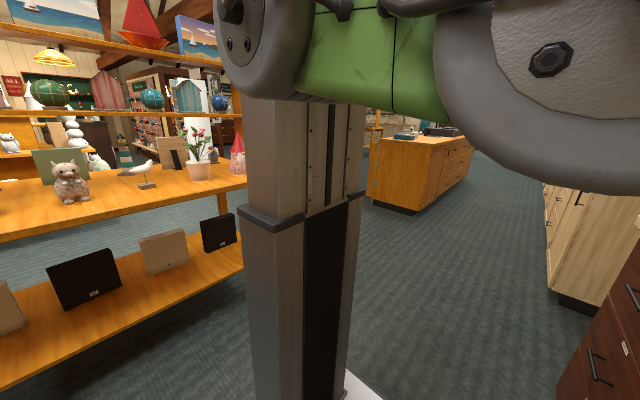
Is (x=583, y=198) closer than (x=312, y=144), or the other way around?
(x=312, y=144)

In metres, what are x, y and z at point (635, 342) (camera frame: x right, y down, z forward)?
(0.827, 0.373, 0.618)

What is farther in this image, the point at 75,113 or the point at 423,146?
the point at 423,146

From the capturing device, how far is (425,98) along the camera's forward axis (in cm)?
9.4

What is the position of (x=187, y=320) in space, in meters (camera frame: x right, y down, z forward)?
(-0.782, 0.712, 1.393)

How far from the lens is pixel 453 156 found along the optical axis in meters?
3.457

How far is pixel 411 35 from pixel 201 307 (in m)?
1.764

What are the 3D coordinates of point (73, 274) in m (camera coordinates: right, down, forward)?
(-1.138, 0.344, 1.089)

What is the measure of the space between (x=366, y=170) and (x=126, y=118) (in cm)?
616.7

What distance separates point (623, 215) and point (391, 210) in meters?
1.938

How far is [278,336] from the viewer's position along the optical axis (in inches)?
18.07

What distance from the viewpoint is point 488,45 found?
66 millimetres

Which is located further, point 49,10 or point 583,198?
point 583,198

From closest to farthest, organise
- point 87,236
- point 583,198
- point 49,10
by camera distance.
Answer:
point 49,10, point 583,198, point 87,236

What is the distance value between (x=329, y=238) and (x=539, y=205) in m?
4.377

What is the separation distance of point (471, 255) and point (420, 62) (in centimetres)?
252.0

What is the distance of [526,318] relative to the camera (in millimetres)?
1488

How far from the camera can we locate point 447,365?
3.903ft

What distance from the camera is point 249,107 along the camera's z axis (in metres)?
0.363

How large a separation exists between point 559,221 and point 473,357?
1514 millimetres

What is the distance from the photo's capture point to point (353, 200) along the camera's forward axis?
54.0 cm

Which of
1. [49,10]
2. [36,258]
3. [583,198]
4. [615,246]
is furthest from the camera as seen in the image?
[36,258]

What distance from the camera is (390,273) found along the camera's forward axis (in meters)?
1.868
